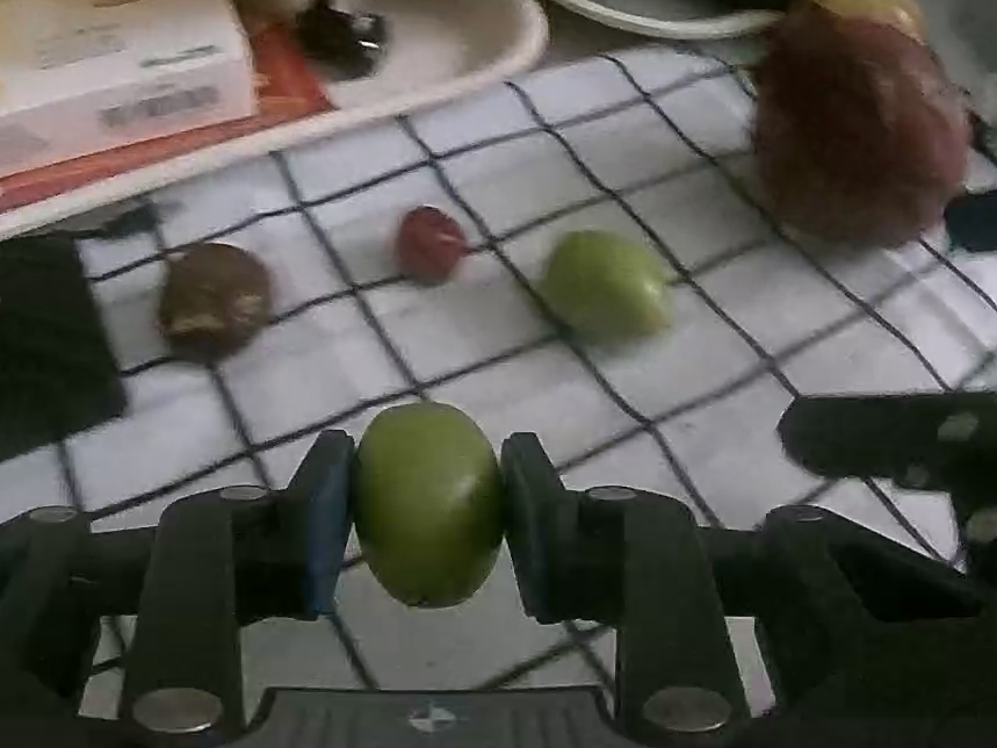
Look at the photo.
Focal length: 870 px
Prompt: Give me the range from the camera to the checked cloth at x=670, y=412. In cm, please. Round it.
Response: Estimated at 22 cm.

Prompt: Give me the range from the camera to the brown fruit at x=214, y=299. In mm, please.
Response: Roughly 224 mm from the viewpoint.

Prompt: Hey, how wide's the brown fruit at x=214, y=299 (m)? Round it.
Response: Roughly 0.03 m.

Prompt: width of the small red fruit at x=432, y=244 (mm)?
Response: I'd say 23 mm.

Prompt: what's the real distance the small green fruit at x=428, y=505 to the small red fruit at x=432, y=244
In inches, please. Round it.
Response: Looks like 5 in.

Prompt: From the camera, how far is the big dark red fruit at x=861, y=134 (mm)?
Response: Somewhere near 227 mm.

